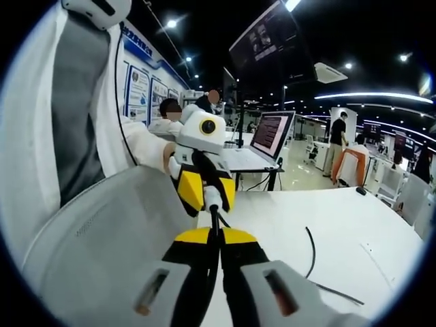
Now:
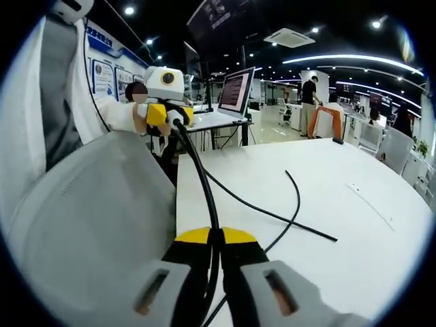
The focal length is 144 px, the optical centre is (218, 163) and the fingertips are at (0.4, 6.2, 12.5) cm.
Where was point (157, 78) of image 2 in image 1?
[195, 124]
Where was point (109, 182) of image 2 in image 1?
[129, 220]
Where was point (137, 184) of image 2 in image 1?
[157, 224]
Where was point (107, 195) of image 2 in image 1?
[125, 234]
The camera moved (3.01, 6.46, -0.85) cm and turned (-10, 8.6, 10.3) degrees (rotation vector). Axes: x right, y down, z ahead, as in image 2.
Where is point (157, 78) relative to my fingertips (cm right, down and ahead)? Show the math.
Same point in image 1: (195, 124)
Lens distortion: too large to triangulate
Estimated depth: about 21.5 cm
Right of the camera: about -11.4 cm
Down from the camera: about -16.0 cm
From the fingertips = (right, down, depth) - fingertips = (-11.4, -16.0, 21.5) - (0.4, 6.2, 12.5) = (-11.8, -22.2, 9.0) cm
Between the fingers? no
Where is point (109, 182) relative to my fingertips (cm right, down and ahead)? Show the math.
Same point in image 1: (129, 220)
Lens distortion: too large to triangulate
Estimated depth: about 21.5 cm
Right of the camera: about -20.8 cm
Down from the camera: about 3.5 cm
From the fingertips = (right, down, depth) - fingertips = (-20.8, 3.5, 21.5) - (0.4, 6.2, 12.5) = (-21.2, -2.7, 9.0) cm
Between the fingers? no
